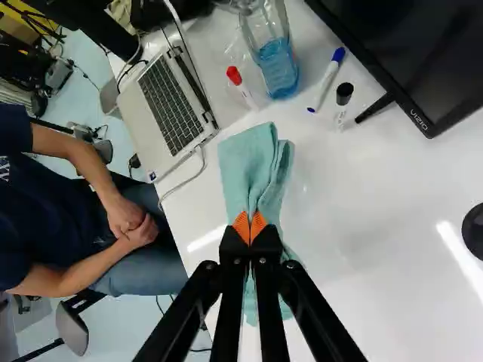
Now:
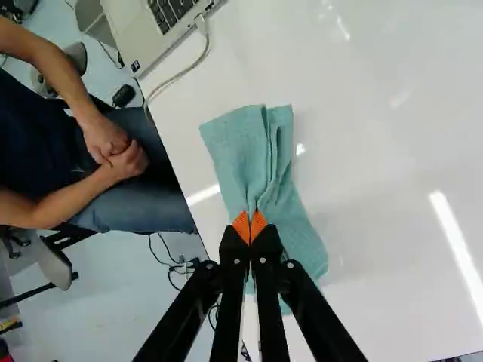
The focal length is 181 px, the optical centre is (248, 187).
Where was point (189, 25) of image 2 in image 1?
[190, 151]
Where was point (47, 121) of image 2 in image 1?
[78, 204]
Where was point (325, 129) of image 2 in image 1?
[287, 228]
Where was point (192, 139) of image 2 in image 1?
[194, 230]
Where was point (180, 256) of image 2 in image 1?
hidden
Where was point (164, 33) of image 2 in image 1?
[173, 155]
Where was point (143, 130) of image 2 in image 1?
[155, 204]
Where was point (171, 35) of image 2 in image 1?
[178, 156]
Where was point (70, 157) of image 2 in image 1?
[94, 230]
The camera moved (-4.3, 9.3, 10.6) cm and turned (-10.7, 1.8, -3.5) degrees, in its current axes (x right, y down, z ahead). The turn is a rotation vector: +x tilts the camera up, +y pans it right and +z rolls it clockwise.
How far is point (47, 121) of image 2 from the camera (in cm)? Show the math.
In image 1: (78, 204)
Lens distortion: too large to triangulate
Depth ≈ 49.7 cm
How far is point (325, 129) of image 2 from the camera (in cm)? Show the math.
In image 1: (287, 228)
Lens distortion: small
Without the rotation = (287, 228) rotated by (10.7, -1.8, 3.5) degrees = (279, 195)
Parallax in y = 195 − 129 = 66 px
Pixels from centre = 195 − 187 = 8 px
Depth = (focal length × move down − pixels from centre × move ahead) ÷ parallax = (181 × 9.3 − 8 × 10.6) ÷ 66 = (1683.3 − 84.8) ÷ 66 = 1598.5 ÷ 66 = 24.2 cm
